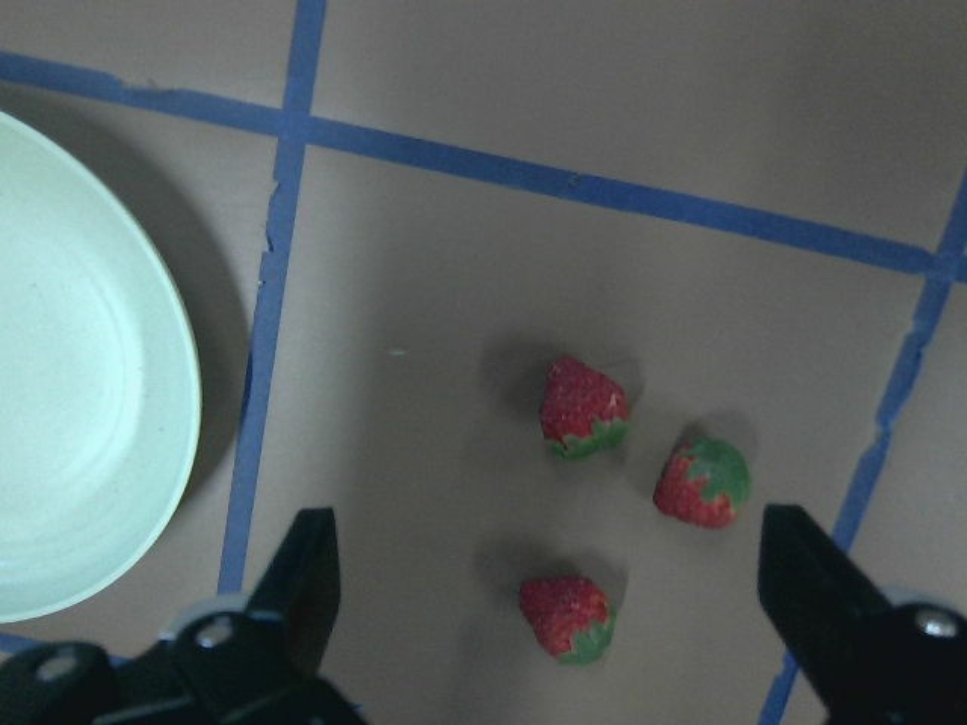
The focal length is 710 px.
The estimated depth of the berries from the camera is 26cm.
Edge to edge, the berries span 3cm.
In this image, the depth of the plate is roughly 27cm.
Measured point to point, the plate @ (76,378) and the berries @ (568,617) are 21cm apart.
